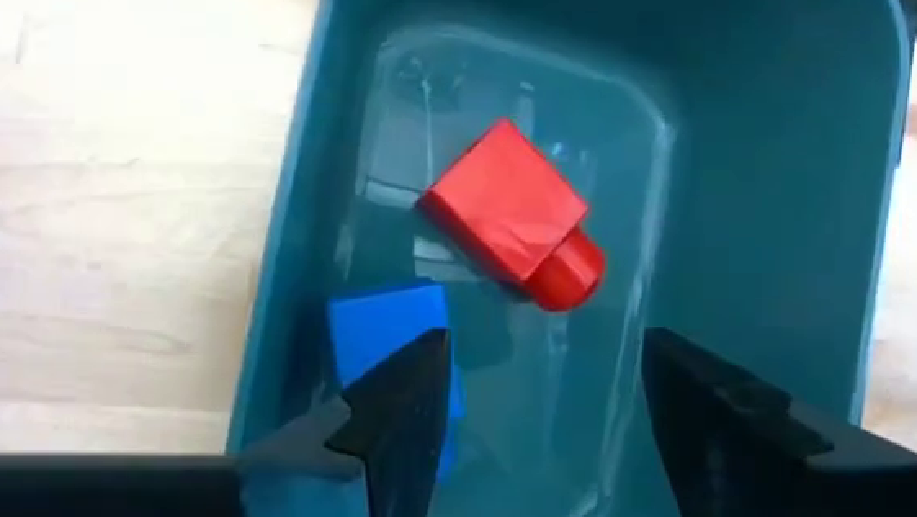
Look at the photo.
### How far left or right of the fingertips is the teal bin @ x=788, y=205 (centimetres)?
Should be 7.5 centimetres to the right.

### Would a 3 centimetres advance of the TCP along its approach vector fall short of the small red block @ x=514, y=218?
Yes

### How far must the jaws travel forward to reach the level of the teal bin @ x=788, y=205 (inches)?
Close to 2.1 inches.

